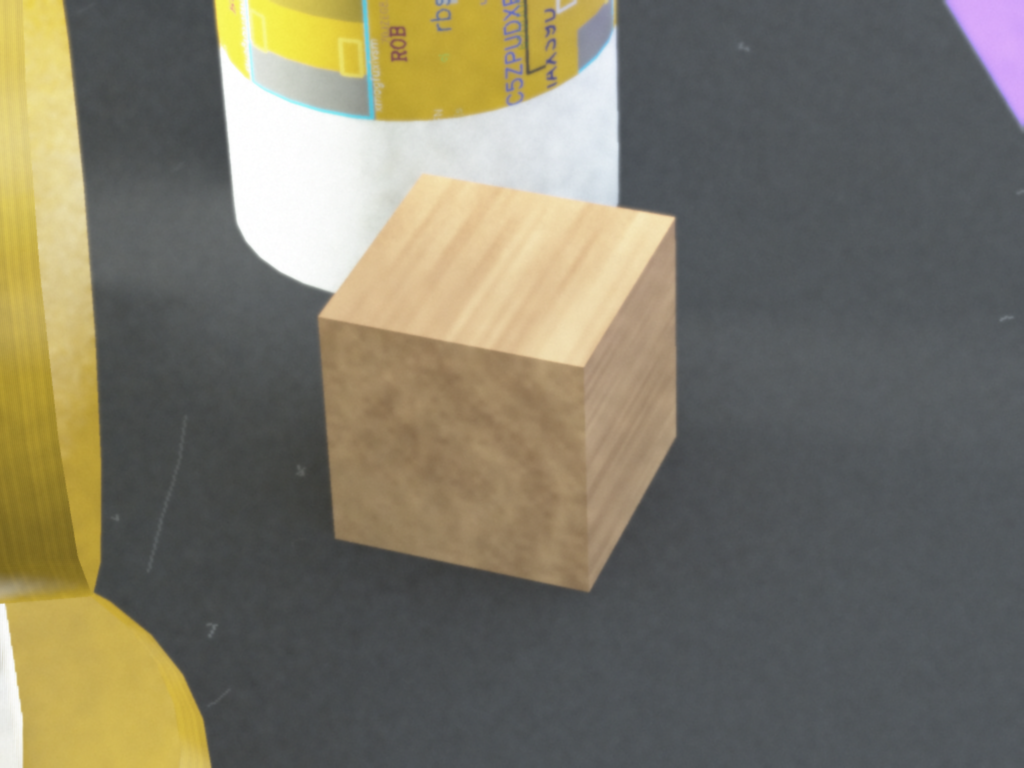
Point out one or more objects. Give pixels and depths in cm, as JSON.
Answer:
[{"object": "cube", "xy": [501, 379], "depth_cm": 56.0}]

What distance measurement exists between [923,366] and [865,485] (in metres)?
0.038

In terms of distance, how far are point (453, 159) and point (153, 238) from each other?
2.83 inches

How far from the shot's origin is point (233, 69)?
647 millimetres

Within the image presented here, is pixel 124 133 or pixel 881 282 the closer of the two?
pixel 881 282

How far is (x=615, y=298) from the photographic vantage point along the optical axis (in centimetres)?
56.8

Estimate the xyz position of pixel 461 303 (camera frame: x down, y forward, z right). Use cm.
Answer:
(-1.3, 56.8, -0.8)

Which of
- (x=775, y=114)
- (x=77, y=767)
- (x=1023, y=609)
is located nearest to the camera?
(x=77, y=767)

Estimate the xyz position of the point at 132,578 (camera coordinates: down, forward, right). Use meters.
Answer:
(0.033, 0.587, -0.065)

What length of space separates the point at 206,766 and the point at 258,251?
18.5 centimetres

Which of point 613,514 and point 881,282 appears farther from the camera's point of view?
point 881,282

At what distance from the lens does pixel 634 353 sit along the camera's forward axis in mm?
579

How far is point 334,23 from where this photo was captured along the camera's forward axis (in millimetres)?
619

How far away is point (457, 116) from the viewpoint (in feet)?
2.063

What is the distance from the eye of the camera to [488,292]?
571 millimetres

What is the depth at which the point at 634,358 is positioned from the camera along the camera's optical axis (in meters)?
0.580

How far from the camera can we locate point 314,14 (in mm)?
620

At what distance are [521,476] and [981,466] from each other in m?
0.088
